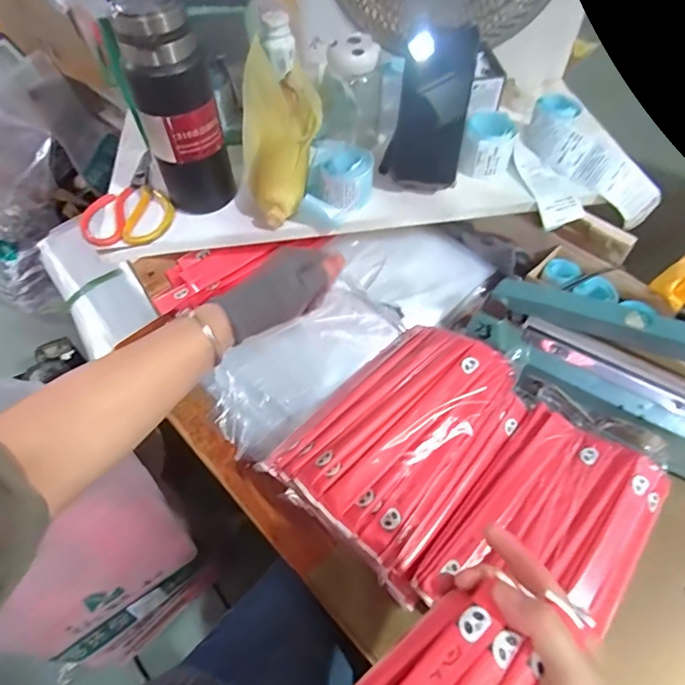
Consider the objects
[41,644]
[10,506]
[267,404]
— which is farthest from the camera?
[41,644]

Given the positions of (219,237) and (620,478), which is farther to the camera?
(219,237)

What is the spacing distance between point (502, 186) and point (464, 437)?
1.114ft

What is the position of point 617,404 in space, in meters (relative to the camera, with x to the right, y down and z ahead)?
(0.285, 0.065, 0.483)

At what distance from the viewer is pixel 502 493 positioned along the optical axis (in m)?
0.45

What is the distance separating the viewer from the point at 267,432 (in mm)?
528

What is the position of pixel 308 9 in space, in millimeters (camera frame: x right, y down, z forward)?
(-48, -470, 657)

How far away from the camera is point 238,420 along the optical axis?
54.1 centimetres

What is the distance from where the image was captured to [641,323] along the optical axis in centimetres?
43.6

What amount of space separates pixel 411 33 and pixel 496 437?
21.63 inches

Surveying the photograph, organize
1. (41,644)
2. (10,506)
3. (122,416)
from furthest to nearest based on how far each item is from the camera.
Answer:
1. (41,644)
2. (122,416)
3. (10,506)

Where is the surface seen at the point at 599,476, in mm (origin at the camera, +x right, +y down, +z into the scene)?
(252, 131, 455)

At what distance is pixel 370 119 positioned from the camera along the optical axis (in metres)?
0.64

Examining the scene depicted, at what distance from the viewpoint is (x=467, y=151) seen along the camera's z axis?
1.959 ft

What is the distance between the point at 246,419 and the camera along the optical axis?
0.54 m

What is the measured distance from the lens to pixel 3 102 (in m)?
1.02

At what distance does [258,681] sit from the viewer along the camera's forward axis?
1.381 ft

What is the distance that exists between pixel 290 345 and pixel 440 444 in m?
0.21

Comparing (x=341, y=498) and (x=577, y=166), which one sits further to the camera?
(x=577, y=166)

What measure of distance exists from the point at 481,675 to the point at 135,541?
0.53 m

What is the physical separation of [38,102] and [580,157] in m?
1.24

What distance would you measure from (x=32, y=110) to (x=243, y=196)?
0.79 m

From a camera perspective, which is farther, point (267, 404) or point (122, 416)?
point (267, 404)
